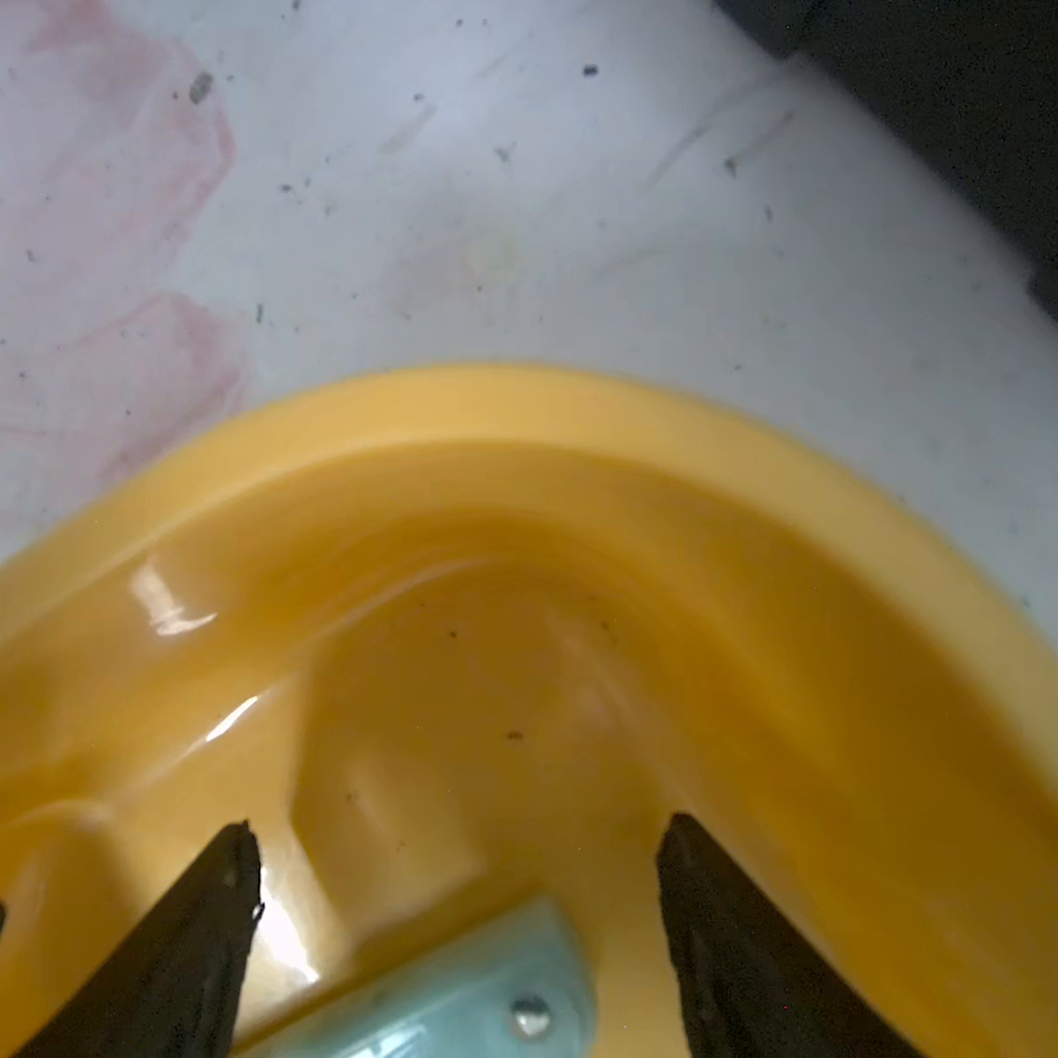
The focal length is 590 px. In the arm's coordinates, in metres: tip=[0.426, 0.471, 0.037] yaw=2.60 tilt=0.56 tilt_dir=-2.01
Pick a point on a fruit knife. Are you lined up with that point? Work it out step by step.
Fruit knife: pixel (439, 1009)
Spot straight below the gripper: (457, 827)
Error right in the image ≈ -0.002 m
Error up in the image ≈ -0.026 m
Image right, in the arm's axes = (cos(yaw), sin(yaw)) = (cos(2.60), sin(2.60)) = (-0.857, 0.516)
Image up, in the arm's axes = (-sin(yaw), cos(yaw)) = (-0.516, -0.857)
Move = error right × image right + error up × image up = -0.002 × (-0.857, 0.516) + (-0.026) × (-0.516, -0.857) = (0.015, 0.021) m
Target = tip + move = (0.426, 0.471) + (0.015, 0.021) = (0.441, 0.492) m
Distance to move = √(0.015² + 0.021²) = 0.026 m
Lined up (within 0.02 m)? 0.026 ≥ 0.02, so no
